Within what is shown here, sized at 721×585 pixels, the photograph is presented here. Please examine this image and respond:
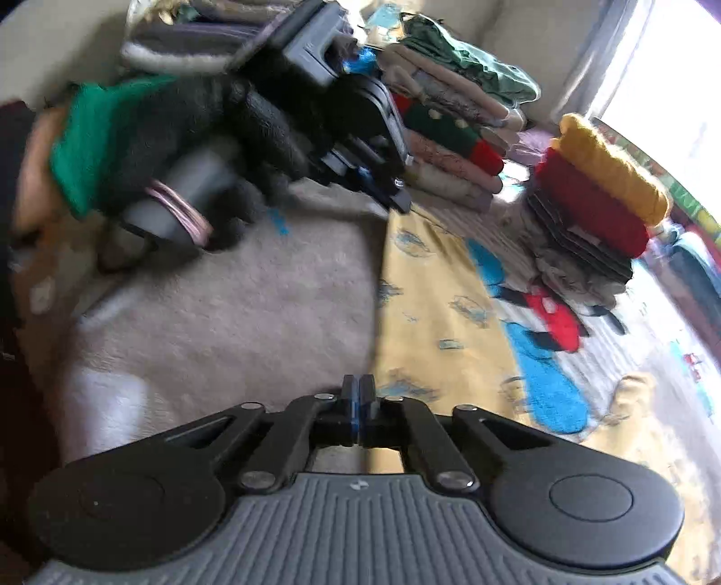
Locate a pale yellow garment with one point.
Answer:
[442,315]

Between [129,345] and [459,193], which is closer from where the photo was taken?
[129,345]

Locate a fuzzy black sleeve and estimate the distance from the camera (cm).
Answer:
(189, 117), 13.5 cm

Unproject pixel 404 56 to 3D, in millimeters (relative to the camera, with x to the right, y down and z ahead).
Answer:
(59, -304, 326)

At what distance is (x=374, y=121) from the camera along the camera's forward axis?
18.3 cm

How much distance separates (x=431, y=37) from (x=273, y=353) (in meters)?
0.398

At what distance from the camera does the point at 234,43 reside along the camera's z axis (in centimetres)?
28.7

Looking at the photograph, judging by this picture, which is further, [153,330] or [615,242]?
[615,242]

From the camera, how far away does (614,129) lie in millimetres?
1069

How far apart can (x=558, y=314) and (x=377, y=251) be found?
0.198 metres

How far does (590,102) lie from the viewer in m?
1.078

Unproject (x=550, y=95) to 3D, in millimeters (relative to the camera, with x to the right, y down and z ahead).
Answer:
(1001, -1081, 1268)

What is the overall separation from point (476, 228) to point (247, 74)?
30.2 centimetres

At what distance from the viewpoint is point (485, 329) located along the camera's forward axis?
225 mm

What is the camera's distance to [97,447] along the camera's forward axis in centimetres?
10.2

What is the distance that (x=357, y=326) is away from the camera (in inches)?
7.73

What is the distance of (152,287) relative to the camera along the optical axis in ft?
0.548

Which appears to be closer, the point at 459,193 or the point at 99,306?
the point at 99,306

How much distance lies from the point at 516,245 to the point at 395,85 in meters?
0.249
